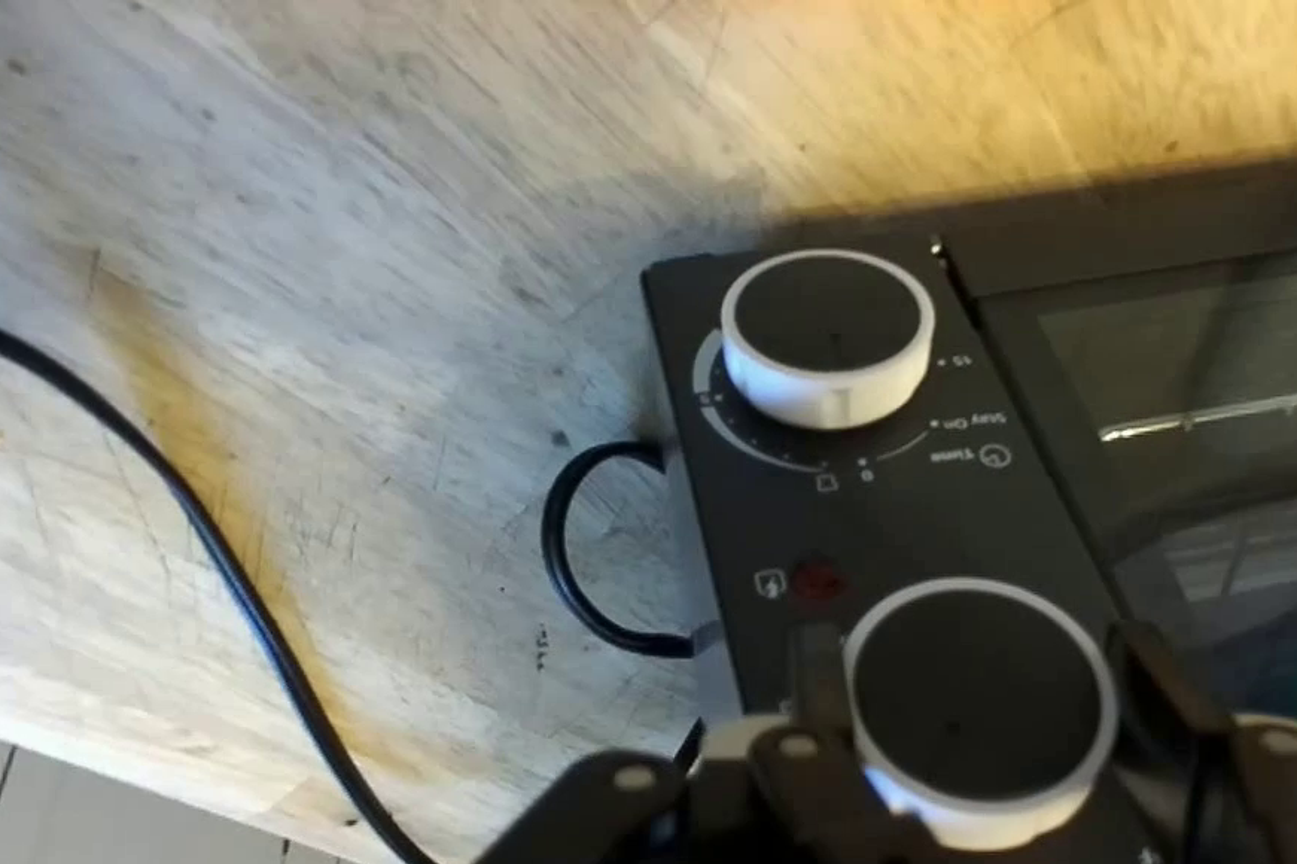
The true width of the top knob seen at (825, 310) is 1.6 inches.
